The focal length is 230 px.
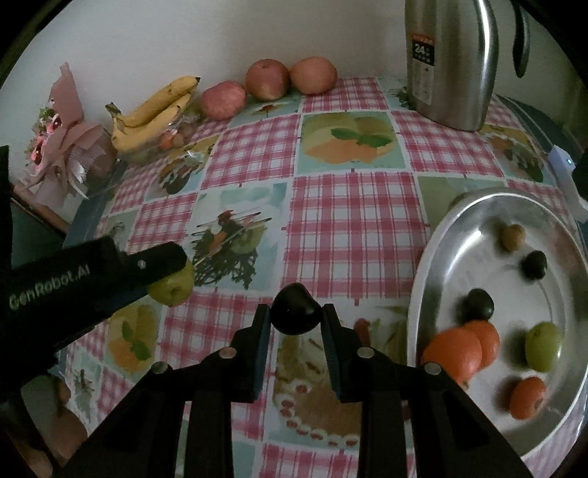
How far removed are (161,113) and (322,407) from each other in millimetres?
457

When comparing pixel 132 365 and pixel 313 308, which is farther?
pixel 132 365

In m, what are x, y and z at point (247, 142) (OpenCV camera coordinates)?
(-0.061, -0.146, 0.269)

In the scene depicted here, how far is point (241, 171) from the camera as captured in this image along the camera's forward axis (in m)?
0.247

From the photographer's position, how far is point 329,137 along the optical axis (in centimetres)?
23.2

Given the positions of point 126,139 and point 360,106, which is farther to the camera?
point 126,139

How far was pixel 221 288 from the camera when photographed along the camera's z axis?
19.4cm

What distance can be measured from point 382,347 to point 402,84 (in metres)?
0.384

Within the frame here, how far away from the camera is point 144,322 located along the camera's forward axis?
20.2 cm

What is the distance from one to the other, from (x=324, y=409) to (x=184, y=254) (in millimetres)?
143

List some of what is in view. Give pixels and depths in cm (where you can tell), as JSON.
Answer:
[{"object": "dark plum-like fruit", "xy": [294, 309], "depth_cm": 11.2}, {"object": "glass bowl", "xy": [176, 142]}, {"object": "steel thermos jug", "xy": [452, 63]}, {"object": "metal tray", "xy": [434, 257], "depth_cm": 12.7}, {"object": "green fruit", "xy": [543, 346]}, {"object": "pink bouquet", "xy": [70, 125]}]

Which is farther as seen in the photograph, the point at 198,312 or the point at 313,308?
the point at 198,312

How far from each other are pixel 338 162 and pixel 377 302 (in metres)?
0.142

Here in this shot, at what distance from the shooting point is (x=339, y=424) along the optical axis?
0.406ft

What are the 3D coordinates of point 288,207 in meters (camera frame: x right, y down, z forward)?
(-0.004, -0.042, 0.209)

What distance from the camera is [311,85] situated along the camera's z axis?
27.0 cm

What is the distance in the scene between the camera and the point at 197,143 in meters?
0.313

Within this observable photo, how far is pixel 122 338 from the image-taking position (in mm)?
202
